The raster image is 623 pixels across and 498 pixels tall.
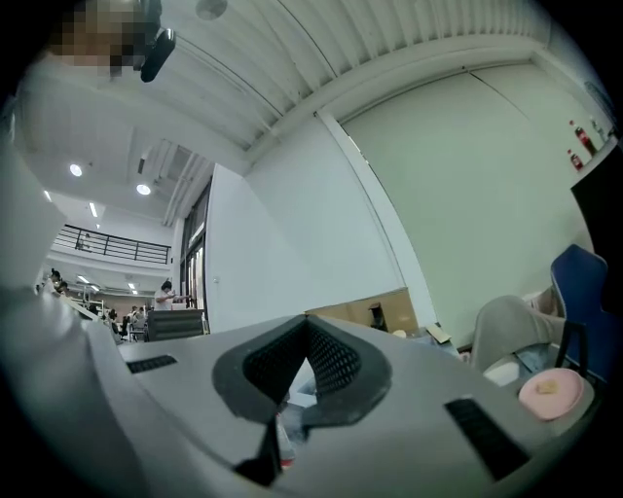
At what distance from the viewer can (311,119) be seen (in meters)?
1.243

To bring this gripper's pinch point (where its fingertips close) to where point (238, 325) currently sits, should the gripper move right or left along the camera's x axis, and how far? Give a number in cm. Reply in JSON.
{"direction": "left", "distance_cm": 74.4}

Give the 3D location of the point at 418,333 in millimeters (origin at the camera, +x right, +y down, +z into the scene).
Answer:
(465, 373, 498)

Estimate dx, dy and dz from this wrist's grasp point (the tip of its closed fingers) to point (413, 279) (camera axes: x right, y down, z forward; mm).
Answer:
(488, 100, 493)

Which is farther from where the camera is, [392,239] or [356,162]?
[356,162]

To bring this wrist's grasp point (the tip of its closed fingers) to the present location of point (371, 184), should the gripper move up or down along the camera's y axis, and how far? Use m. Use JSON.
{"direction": "up", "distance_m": 0.421}

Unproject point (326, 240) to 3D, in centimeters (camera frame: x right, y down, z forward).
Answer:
(10.3, -4.0, 93.2)

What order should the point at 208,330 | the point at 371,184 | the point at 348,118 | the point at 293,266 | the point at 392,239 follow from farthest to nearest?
1. the point at 208,330
2. the point at 348,118
3. the point at 293,266
4. the point at 371,184
5. the point at 392,239

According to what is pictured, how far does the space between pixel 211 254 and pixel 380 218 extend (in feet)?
7.273

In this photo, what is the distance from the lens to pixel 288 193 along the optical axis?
1.207m

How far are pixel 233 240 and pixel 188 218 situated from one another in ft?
16.787

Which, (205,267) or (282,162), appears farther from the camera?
(205,267)

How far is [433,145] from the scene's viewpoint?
0.756 m

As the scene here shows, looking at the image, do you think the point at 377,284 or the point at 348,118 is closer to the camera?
the point at 377,284

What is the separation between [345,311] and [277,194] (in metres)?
1.107

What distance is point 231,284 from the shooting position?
1500mm

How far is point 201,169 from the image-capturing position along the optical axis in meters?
3.473

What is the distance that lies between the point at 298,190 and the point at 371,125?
911 mm

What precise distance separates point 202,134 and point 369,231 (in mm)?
1968

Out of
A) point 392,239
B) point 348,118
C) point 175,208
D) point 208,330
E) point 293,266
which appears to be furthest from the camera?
point 175,208

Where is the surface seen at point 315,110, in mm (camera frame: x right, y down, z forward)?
(56, -1414, 1195)

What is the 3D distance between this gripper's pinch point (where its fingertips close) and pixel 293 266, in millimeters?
950

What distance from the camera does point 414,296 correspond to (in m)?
0.581

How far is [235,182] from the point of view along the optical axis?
6.251ft

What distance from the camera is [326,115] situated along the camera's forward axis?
1.099m

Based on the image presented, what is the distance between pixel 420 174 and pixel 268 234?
1.269 metres

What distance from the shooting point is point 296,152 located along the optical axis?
125.9 cm
